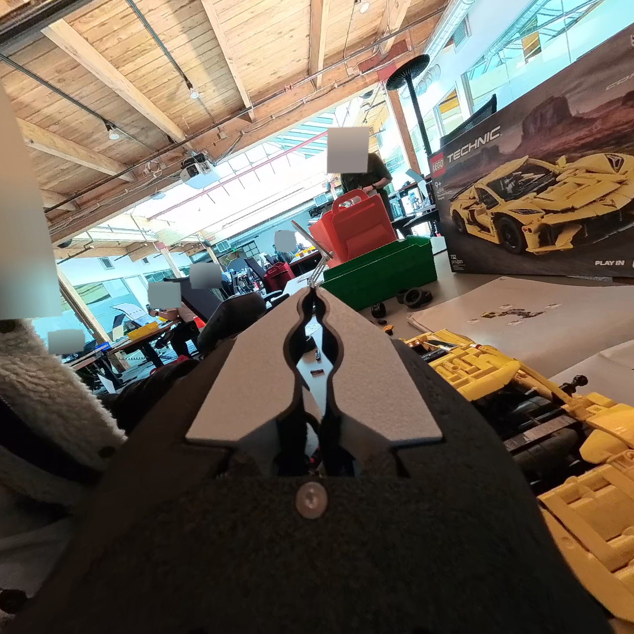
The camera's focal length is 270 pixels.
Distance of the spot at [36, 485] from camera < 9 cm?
No.
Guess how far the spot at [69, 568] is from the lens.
4.5 cm.
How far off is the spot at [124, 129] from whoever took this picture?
376.4 cm.
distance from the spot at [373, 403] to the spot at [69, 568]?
6.6 cm.
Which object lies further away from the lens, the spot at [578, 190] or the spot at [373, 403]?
The spot at [578, 190].
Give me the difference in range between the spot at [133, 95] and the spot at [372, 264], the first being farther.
245.8 cm.
